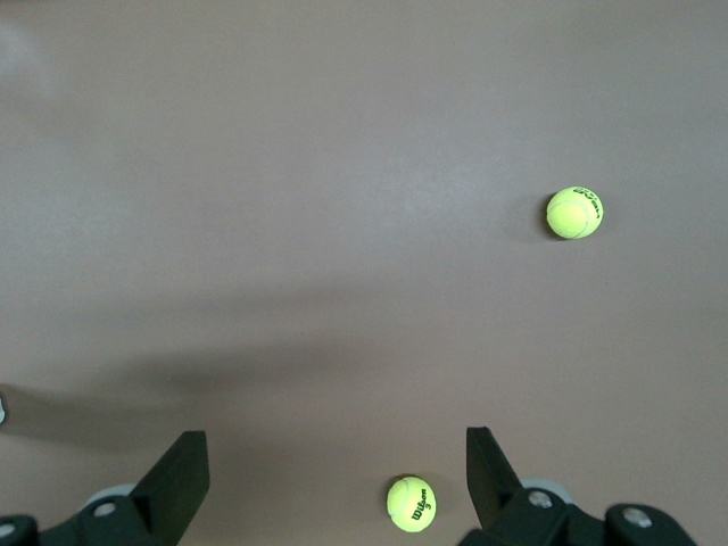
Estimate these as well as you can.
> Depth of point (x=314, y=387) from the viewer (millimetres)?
632 millimetres.
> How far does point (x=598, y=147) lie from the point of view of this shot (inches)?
23.4 inches.
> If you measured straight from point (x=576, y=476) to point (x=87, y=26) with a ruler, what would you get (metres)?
0.925 metres.
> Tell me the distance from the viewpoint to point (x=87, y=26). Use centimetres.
57.4 centimetres.
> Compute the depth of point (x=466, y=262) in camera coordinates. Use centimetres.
61.3 centimetres.
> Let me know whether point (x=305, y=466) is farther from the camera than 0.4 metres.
Yes.
